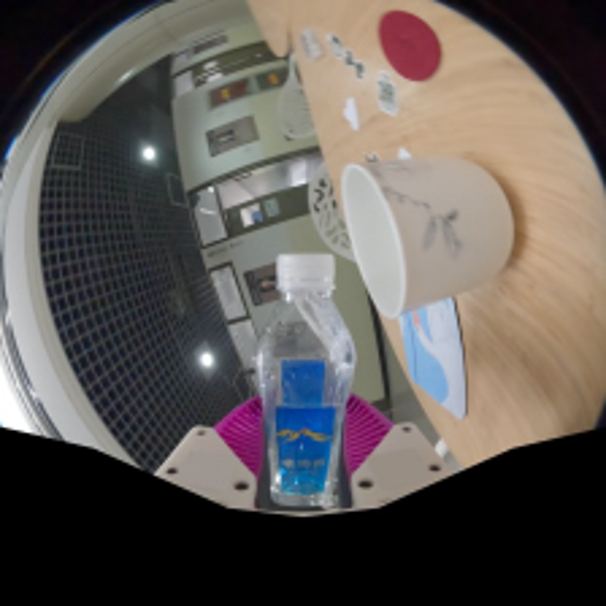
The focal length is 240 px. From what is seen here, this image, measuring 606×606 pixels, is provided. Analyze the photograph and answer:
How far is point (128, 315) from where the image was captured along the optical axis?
5.416 feet

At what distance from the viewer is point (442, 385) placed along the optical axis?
28.9 centimetres

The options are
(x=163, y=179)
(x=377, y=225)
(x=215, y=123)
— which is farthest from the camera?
(x=215, y=123)

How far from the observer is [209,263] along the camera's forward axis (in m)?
3.744

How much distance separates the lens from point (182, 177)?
3340mm

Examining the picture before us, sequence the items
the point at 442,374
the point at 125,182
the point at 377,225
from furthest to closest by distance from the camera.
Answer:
the point at 125,182
the point at 442,374
the point at 377,225

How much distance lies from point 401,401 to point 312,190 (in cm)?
361.0

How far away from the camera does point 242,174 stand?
3501 millimetres

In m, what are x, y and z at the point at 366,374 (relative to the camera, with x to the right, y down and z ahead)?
(1.184, 1.362, 4.197)

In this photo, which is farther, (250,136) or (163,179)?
(250,136)

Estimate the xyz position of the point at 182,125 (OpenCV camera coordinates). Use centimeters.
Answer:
(-232.1, -338.5, 308.3)

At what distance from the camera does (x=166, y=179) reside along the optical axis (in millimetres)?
2745

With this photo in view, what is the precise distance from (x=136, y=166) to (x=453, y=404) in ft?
11.055

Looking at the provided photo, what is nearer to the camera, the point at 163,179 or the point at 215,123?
the point at 163,179

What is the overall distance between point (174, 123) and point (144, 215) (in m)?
2.746

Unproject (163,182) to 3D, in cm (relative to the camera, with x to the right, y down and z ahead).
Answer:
(-202.6, -173.2, 265.5)

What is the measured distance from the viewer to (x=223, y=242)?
367.5 cm

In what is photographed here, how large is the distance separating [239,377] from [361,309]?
2.326 meters

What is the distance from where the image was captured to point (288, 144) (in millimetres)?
3303

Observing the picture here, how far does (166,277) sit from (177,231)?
2.846 ft

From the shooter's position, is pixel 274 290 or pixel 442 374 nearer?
pixel 442 374

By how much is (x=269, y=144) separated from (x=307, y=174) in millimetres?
849

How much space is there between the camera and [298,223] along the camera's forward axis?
3.625 m
